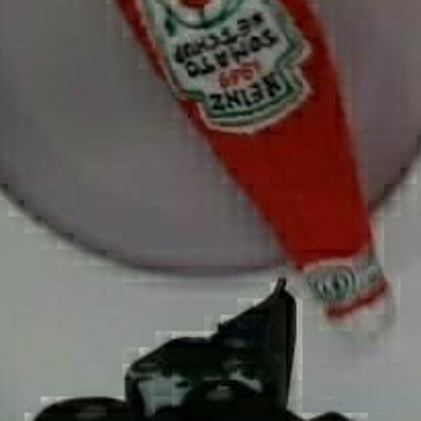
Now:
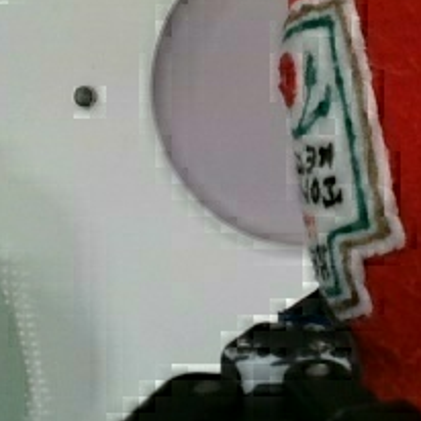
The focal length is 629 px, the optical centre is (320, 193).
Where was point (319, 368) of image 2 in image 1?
on the gripper
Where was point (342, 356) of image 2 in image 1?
on the gripper
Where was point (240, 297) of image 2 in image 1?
out of view
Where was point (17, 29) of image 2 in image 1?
out of view
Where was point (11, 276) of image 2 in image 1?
out of view
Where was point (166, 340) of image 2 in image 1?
out of view
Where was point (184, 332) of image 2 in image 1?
out of view
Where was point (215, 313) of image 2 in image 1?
out of view
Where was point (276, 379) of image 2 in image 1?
on the gripper
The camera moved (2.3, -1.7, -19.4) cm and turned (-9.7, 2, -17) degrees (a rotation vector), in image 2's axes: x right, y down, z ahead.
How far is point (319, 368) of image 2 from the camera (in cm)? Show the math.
Match in image 1: it moves with the camera, so can't triangulate
Estimated depth: about 11.0 cm
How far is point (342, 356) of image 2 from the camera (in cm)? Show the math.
Match in image 1: it moves with the camera, so can't triangulate
Estimated depth: about 11.8 cm
